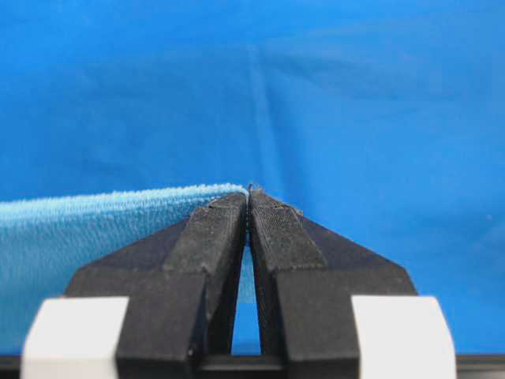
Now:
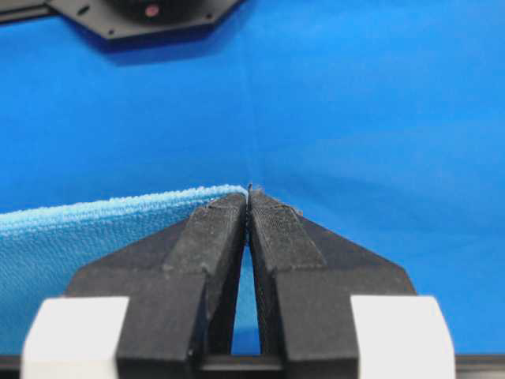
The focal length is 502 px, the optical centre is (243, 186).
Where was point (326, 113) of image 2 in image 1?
[304, 10]
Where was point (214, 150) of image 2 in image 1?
[216, 37]
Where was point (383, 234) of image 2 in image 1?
[344, 97]
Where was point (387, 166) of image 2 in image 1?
[350, 50]
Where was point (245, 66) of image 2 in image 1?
out of view
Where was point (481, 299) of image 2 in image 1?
[414, 141]
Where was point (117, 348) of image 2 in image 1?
on the gripper
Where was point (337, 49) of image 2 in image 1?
out of view
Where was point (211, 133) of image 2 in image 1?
[214, 24]
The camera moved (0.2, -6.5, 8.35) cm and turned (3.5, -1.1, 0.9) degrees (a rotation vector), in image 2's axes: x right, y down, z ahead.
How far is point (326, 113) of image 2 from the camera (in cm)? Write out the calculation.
Same point in image 1: (304, 10)
Lens distortion: small
Without the rotation = (304, 10) rotated by (-3.5, 1.1, -0.9) degrees = (310, 42)
Shift in y = 42 - 113 = -71 px
Pixels from centre = 42 - 186 = -144 px
Depth = (focal length * move down - pixels from centre * move ahead) / shift = (502 * (-6.5) - (-144) * 8.35) / (-71) = (-3263 - (-1202.4)) / (-71) = -2060.6 / (-71) = 29.0 cm
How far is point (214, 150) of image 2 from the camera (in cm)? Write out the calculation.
Same point in image 1: (216, 37)
Lens distortion: small
Without the rotation = (216, 37) rotated by (-3.5, 1.1, -0.9) degrees = (224, 70)
Shift in y = 70 - 150 = -80 px
Pixels from centre = 70 - 186 = -116 px
Depth = (focal length * move down - pixels from centre * move ahead) / shift = (502 * (-6.5) - (-116) * 8.35) / (-80) = (-3263 - (-968.6)) / (-80) = -2294.4 / (-80) = 28.7 cm
